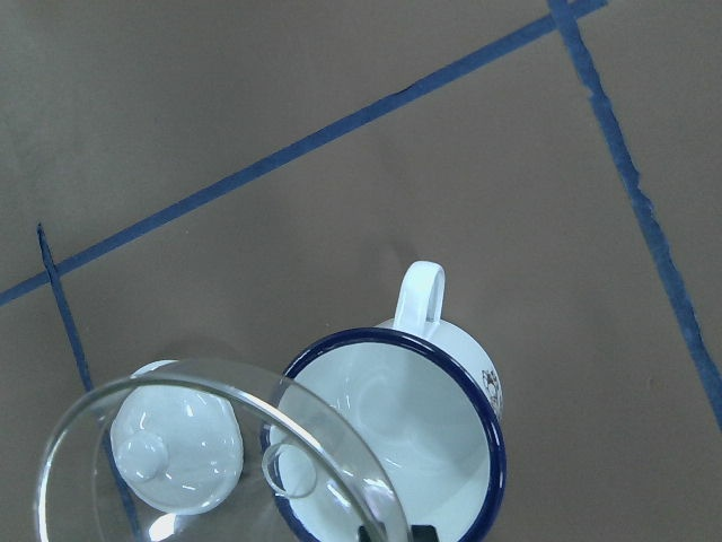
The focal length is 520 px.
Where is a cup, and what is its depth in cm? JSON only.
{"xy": [452, 454], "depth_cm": 29.8}
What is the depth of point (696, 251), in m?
0.271
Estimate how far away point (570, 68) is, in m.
0.285
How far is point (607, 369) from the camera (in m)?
0.288
